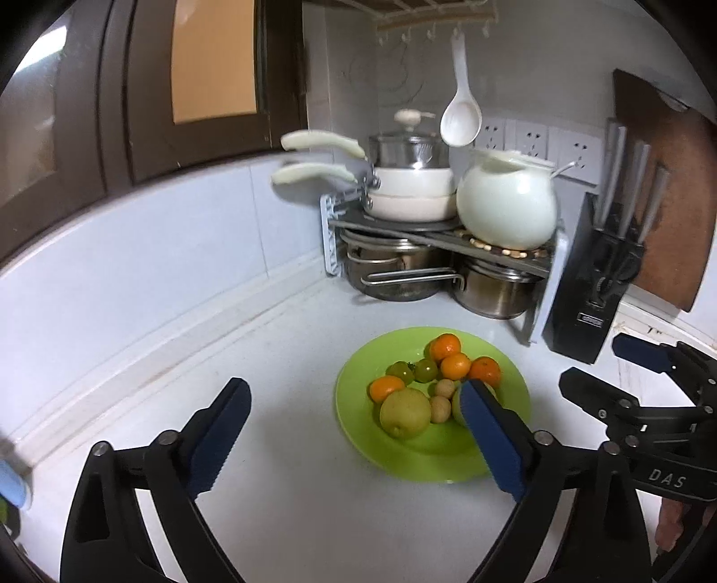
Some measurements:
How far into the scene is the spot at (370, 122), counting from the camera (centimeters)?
44.4 cm.
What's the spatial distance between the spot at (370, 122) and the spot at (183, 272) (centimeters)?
42.1 cm.
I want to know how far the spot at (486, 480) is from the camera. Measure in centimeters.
20.0 cm.
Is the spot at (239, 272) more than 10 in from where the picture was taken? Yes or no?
Yes.
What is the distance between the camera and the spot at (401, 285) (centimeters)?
44.3 cm.
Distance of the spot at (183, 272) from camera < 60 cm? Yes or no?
Yes.
